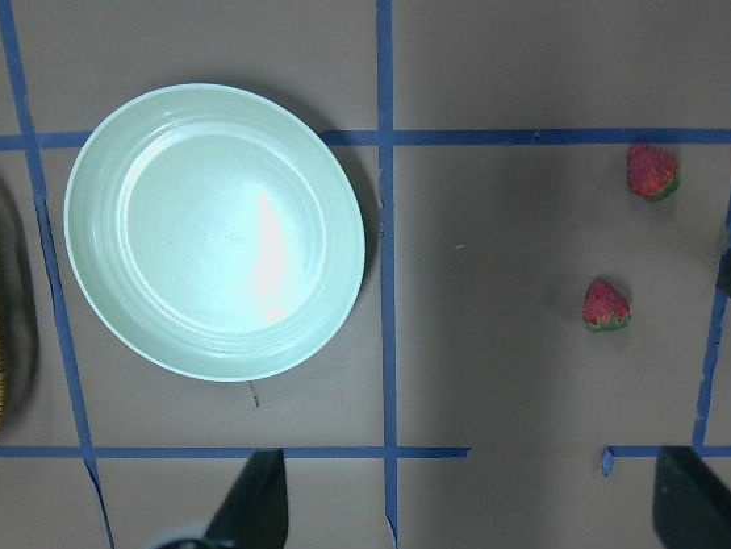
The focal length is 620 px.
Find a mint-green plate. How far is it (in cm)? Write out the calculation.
Pixel: (213, 232)
Edge pixels: (102, 122), (325, 344)
Size in pixels = √((325 - 102)² + (344 - 122)²) = 315 px
Physical size ≈ 19.7 cm
Depth = focal length × physical size / size in pixels = 620 × 19.7 / 315 = 38.8 cm
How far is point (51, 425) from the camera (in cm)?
47.2
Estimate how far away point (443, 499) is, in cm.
49.1
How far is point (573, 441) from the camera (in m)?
0.474
